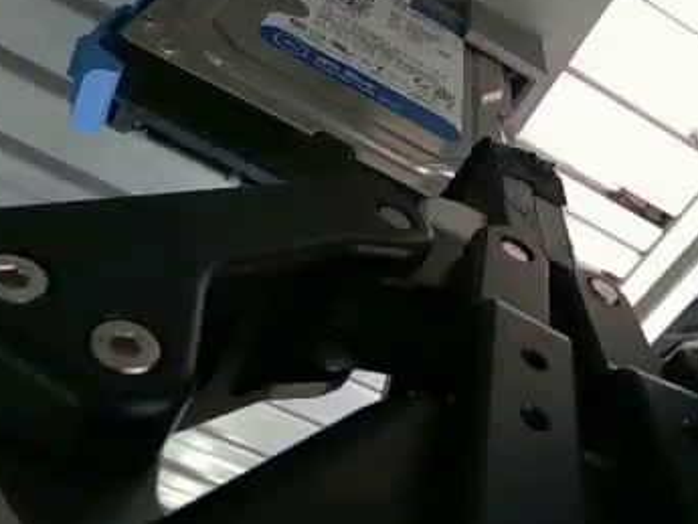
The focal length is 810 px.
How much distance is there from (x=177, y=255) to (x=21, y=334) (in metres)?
0.021

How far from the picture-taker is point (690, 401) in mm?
96

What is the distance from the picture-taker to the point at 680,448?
0.283ft

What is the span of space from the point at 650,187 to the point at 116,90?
0.818ft

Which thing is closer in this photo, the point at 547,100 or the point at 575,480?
the point at 575,480

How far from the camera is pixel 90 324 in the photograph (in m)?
0.076

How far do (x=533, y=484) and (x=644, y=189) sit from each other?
0.989ft

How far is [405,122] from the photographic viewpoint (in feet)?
0.673

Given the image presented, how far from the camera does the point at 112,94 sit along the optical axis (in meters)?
0.174

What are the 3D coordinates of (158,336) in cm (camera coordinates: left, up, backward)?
(1.7, -0.7, -7.8)

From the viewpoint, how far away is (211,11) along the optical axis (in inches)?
7.83

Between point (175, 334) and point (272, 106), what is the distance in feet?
0.360

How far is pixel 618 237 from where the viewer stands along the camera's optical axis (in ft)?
1.195

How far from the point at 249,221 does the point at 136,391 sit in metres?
0.033

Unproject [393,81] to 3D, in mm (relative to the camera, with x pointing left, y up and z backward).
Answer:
(-12, 50, -220)

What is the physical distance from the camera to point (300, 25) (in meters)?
0.218

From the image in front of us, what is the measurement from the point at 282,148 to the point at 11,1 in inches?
8.38

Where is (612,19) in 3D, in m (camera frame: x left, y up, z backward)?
(-0.104, 0.097, -0.306)

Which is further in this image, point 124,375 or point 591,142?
point 591,142

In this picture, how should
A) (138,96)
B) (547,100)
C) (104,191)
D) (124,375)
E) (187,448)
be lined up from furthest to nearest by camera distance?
(187,448)
(104,191)
(547,100)
(138,96)
(124,375)

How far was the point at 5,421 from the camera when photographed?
7.3cm

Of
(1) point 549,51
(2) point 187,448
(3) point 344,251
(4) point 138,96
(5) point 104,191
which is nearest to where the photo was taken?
(3) point 344,251

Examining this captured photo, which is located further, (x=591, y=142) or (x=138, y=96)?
(x=591, y=142)
